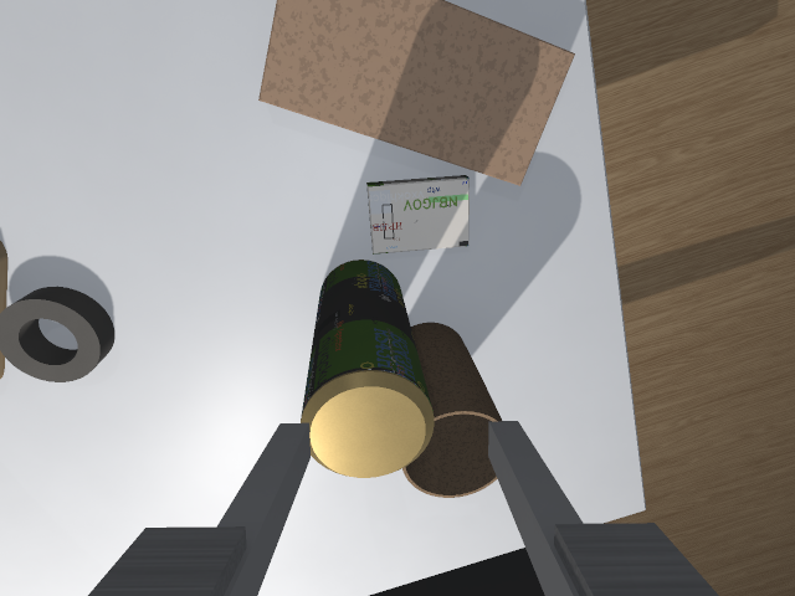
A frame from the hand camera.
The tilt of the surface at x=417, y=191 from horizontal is 0 degrees.
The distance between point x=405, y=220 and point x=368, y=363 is 4.7 inches.
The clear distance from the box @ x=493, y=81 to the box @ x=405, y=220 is 0.2 inches.
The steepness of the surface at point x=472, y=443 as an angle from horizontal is 90 degrees.
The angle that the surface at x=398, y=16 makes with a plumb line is 90 degrees.
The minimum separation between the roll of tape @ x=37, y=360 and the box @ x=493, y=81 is 6.4 inches.
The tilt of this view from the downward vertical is 25 degrees.
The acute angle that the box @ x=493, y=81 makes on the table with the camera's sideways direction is 18 degrees.
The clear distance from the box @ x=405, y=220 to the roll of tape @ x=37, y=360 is 6.8 inches.
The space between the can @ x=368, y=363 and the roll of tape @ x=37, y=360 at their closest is 5.2 inches.
